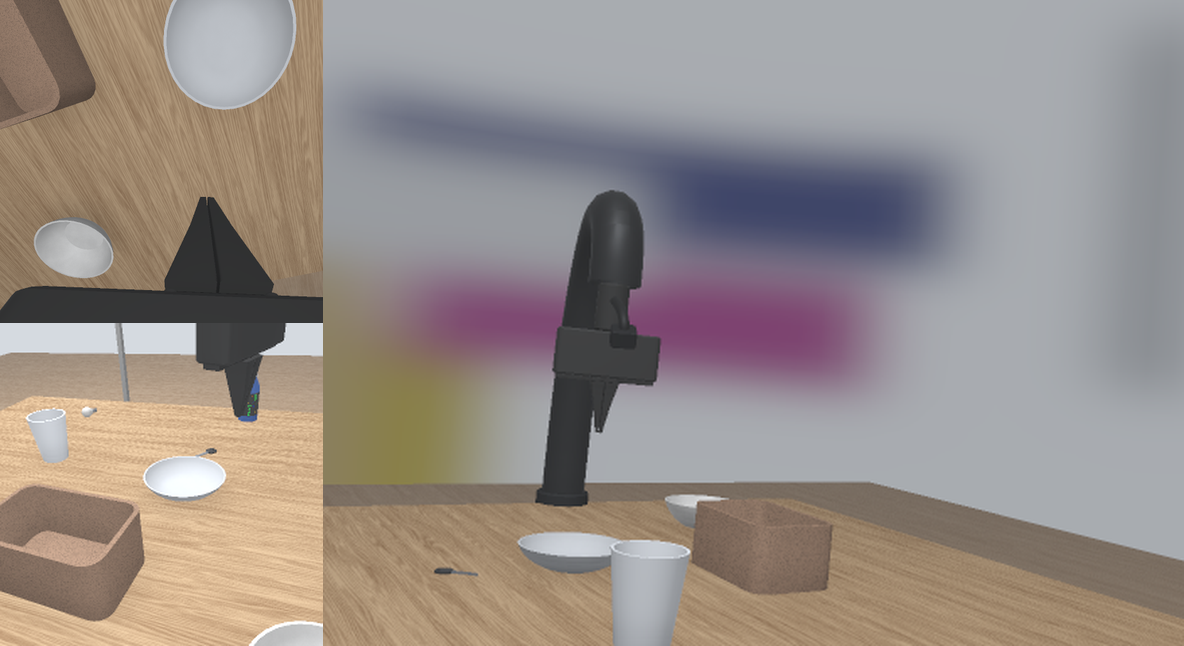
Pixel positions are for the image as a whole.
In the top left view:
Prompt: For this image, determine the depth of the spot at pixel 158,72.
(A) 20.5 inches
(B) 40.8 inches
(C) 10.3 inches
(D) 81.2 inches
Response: C

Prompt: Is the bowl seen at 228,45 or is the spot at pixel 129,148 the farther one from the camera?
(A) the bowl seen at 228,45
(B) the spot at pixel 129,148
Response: B

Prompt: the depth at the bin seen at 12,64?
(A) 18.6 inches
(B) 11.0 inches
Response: B

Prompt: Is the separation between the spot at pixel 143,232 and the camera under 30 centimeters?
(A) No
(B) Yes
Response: A

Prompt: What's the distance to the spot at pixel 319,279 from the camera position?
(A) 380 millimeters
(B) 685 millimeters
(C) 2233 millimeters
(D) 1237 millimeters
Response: D

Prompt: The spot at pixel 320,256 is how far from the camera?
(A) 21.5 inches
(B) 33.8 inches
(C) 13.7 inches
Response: C

